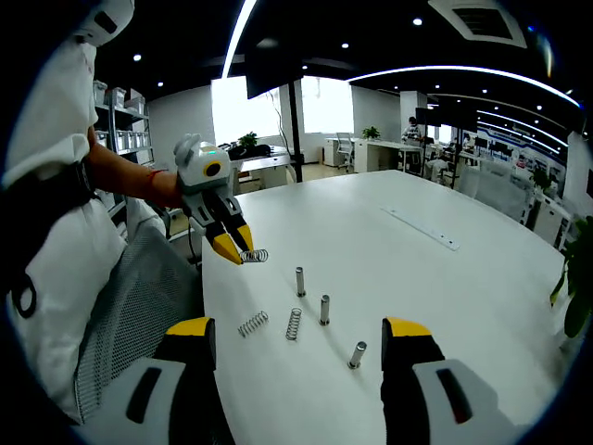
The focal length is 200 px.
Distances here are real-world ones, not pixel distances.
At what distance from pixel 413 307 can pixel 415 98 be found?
19.646 ft

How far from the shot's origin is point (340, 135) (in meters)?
4.426

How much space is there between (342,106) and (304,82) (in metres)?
1.277

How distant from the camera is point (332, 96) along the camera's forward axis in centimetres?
444.8

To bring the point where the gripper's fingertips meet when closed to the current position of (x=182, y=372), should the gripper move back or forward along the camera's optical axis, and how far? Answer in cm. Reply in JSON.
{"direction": "back", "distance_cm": 8.0}

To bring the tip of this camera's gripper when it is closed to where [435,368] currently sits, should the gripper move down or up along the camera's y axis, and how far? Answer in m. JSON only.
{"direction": "up", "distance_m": 0.017}

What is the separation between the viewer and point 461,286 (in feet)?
0.959

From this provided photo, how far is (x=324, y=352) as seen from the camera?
0.233 metres

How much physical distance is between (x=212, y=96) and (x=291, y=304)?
4880 mm

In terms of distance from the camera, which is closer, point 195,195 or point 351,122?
point 195,195

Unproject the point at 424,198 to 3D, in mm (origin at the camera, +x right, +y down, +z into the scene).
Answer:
(536, -135, 712)

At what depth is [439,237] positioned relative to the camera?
451 millimetres

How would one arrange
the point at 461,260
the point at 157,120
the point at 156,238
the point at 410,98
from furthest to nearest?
the point at 410,98, the point at 157,120, the point at 461,260, the point at 156,238

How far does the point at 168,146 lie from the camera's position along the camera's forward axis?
3.494 m

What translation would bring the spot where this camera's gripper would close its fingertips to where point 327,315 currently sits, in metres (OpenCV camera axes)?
(0.036, 0.064, 0.142)

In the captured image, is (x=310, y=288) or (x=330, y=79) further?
(x=330, y=79)

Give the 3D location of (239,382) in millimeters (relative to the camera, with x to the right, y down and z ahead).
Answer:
(-80, 202, 192)

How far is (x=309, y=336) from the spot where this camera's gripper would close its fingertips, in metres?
0.165

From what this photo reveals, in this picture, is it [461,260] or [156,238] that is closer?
[156,238]

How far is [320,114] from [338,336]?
17.894 ft

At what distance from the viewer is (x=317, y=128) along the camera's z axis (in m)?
4.752

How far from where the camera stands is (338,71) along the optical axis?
3.911 meters

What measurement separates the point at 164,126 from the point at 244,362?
5041mm

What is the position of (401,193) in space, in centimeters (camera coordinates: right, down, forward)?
(44.8, -16.3, 77.2)

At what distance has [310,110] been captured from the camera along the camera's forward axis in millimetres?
4477

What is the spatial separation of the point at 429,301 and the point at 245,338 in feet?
1.054

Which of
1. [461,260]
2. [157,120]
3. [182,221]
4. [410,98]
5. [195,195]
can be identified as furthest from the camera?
[410,98]
